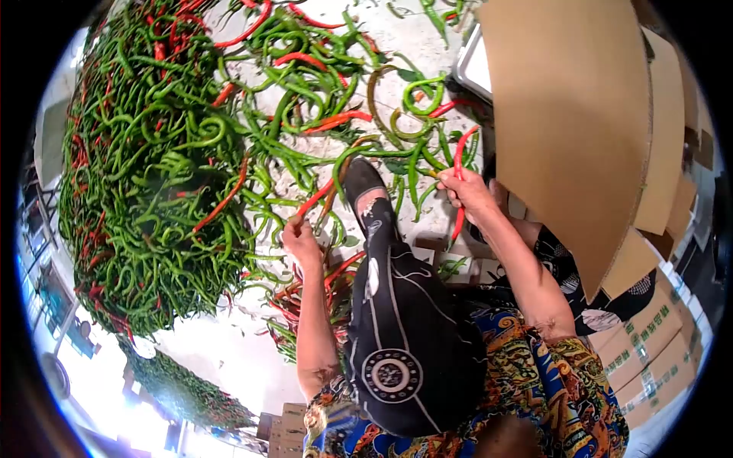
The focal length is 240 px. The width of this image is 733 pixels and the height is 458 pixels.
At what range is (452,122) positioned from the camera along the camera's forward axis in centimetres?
44.4

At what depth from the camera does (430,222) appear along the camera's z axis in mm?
578

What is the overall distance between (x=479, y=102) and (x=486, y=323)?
44.0 cm

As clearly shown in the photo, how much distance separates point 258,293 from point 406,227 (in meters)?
0.538

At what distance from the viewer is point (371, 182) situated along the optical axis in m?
0.486

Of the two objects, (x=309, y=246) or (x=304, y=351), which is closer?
(x=304, y=351)

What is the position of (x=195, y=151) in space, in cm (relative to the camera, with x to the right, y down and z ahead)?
(-40.4, -18.2, 39.6)

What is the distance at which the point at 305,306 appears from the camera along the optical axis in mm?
407

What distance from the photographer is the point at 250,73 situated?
1.182 ft

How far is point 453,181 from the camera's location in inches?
15.26

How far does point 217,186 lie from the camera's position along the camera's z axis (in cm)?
47.8

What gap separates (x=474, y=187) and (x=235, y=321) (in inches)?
38.22

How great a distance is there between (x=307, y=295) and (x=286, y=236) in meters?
0.136

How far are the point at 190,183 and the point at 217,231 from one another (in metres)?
0.171

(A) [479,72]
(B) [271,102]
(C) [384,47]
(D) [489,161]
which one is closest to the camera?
(A) [479,72]

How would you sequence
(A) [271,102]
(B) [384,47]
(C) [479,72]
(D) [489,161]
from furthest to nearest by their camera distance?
(D) [489,161]
(A) [271,102]
(B) [384,47]
(C) [479,72]

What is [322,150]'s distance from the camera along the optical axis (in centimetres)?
47.5

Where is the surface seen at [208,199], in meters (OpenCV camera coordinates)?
(-0.407, -0.080, 0.470)

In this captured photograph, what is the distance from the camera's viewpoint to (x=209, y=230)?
0.504 metres

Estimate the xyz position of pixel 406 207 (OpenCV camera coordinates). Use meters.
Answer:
(0.079, -0.058, 0.551)

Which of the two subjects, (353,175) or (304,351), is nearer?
(304,351)

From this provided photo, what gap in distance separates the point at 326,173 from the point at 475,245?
438 millimetres

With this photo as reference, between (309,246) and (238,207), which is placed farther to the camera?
(238,207)
